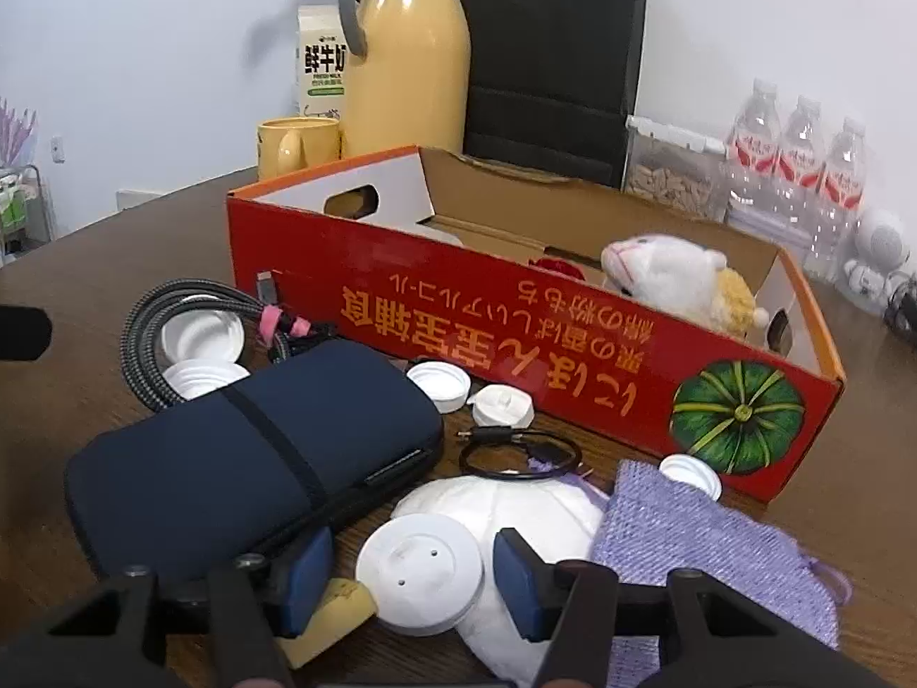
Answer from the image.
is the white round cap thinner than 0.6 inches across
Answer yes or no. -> no
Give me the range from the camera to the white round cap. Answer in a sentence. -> The distance from the camera to the white round cap is 5.3 inches.
